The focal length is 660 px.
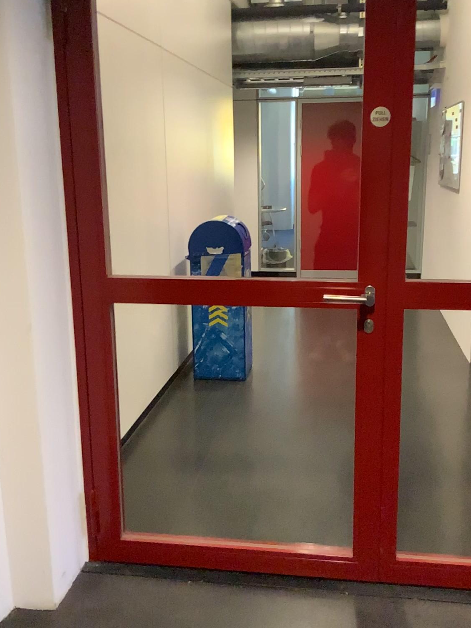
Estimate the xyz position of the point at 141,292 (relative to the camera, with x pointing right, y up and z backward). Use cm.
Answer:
(-32, 7, -227)

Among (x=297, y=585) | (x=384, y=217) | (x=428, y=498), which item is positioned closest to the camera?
(x=384, y=217)

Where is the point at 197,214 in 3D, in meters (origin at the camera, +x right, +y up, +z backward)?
(-0.28, 0.74, -4.95)

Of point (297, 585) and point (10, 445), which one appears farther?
point (297, 585)

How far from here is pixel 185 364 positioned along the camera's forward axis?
4.73m

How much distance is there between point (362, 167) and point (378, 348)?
0.59m

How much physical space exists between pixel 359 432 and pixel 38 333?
1108 millimetres

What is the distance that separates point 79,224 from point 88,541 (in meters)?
1.18

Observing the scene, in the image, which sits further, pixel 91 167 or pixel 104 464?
pixel 104 464

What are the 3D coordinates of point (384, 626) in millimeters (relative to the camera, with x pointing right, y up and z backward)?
(484, -1011, -2167)

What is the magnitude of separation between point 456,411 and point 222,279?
7.37 feet

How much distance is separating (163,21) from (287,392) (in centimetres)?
243

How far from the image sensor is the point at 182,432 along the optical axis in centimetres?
371

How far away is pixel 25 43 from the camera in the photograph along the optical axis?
78.2 inches

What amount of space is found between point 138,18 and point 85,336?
2.08 m

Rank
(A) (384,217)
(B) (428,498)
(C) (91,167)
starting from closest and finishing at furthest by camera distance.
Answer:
(A) (384,217) → (C) (91,167) → (B) (428,498)

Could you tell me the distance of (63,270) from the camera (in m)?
2.29

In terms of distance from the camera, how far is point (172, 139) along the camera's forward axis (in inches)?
168

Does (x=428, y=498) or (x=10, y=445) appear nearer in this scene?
(x=10, y=445)

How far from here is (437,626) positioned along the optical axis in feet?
7.08

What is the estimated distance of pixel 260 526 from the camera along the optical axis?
272 cm

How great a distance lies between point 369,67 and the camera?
1.99m

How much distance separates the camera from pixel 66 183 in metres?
2.22
